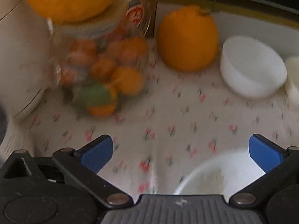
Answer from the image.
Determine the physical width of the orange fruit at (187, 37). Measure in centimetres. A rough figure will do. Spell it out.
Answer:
nine centimetres
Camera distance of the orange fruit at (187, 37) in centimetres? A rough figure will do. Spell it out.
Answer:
twenty-eight centimetres
